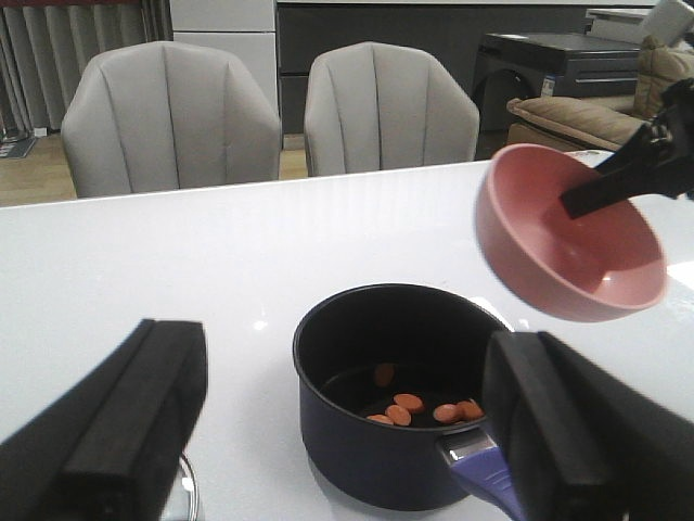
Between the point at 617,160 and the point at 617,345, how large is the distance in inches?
9.60

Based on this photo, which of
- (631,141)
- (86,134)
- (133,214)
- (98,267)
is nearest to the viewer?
(631,141)

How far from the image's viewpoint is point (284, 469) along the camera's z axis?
1.300 ft

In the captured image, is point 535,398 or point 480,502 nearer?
point 535,398

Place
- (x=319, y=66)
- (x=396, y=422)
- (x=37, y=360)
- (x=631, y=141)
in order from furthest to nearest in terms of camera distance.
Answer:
(x=319, y=66), (x=37, y=360), (x=396, y=422), (x=631, y=141)

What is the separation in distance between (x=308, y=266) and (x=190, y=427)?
57.6cm

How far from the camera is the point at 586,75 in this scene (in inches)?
71.70

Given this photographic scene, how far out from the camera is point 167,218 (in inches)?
30.48

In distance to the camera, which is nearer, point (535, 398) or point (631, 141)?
point (535, 398)

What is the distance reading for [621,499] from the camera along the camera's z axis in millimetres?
69

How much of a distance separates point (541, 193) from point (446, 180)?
0.55 m

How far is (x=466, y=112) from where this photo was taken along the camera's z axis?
132.5cm

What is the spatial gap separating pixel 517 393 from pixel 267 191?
2.661ft

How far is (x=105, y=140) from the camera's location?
1.15m

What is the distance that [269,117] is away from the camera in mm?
1223

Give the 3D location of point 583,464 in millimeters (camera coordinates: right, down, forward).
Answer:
(31, 30, 71)

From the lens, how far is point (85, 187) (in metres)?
1.14

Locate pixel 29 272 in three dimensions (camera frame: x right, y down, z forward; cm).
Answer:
(-37.5, 4.3, 63.3)

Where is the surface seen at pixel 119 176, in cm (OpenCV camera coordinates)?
(-50.9, -13.4, 119.5)

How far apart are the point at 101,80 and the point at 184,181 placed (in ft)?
0.92

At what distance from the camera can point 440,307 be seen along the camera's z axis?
0.45 metres

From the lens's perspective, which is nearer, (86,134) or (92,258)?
(92,258)

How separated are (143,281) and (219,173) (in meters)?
0.70
